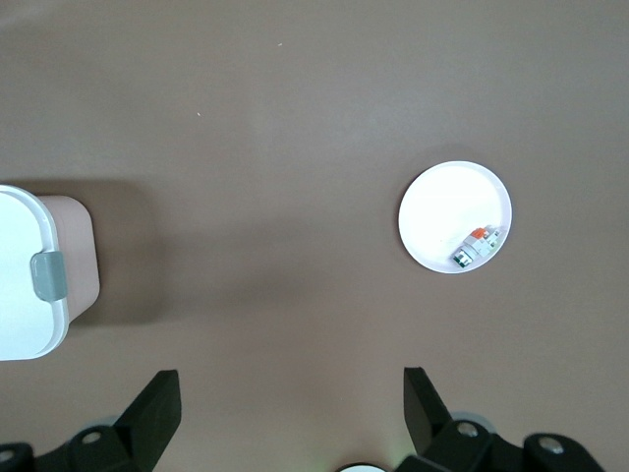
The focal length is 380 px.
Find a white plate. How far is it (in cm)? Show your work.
Location: (457, 197)
Edges: (399, 217), (511, 217)
Apparent size = 511 - 399 = 112 px
Physical size ≈ 18.4 cm
Depth = focal length · physical size / apparent size = 380 · 18.4 / 112 = 62.4 cm
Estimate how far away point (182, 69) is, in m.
0.592
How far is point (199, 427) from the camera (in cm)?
70.9
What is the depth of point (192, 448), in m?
0.717
